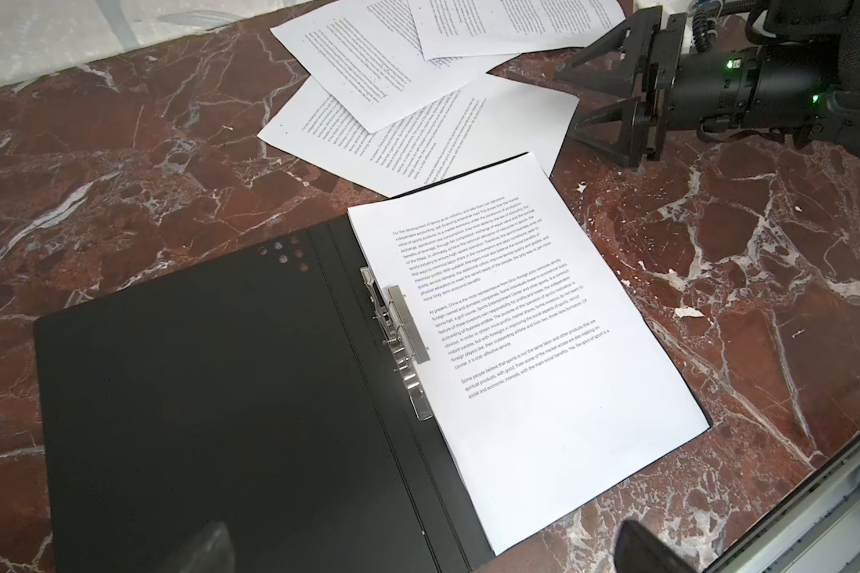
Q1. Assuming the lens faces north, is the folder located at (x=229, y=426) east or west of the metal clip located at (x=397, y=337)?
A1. west

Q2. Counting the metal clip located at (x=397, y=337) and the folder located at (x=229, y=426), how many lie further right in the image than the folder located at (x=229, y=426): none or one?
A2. one

